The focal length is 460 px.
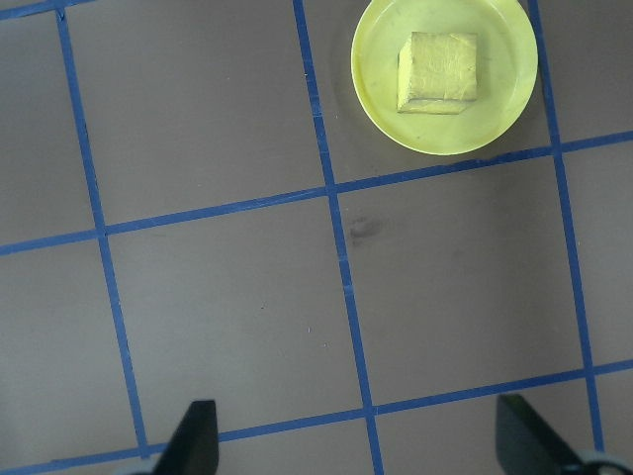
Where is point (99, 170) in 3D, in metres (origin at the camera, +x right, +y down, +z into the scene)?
(-0.230, -0.069, 0.476)

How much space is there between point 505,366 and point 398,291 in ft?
0.465

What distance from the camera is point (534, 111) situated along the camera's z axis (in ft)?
1.556

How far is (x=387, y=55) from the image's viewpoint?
1.535ft

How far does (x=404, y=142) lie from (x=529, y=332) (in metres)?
0.242

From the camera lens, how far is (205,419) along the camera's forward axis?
13.2 cm

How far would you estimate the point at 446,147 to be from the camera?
466mm

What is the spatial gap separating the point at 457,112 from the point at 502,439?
0.381 metres

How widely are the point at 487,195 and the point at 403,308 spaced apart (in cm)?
14.7

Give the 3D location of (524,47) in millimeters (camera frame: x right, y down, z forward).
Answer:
(206, -192, 460)

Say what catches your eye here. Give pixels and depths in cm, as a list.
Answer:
- yellow block (438, 71): 41.4 cm
- yellow plate (387, 99): 47.0 cm

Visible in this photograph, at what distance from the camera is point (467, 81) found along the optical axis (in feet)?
1.362

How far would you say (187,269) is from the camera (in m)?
0.481

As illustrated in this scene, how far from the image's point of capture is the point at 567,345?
487 mm

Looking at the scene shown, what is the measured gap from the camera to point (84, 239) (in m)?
0.479
